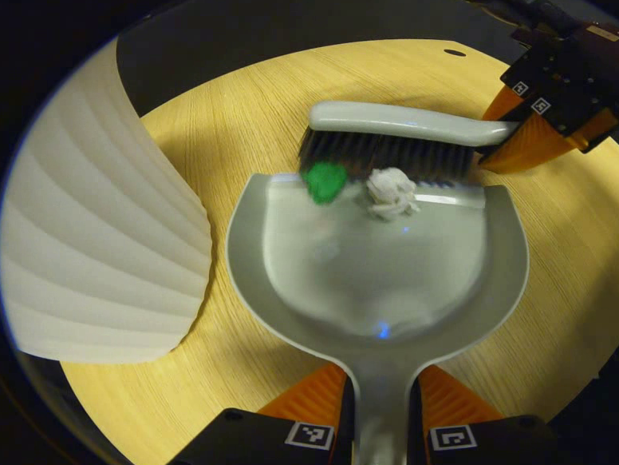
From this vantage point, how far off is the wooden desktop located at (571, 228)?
5.7in
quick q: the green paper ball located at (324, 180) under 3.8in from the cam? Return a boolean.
false
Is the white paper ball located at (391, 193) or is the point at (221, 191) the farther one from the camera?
the point at (221, 191)
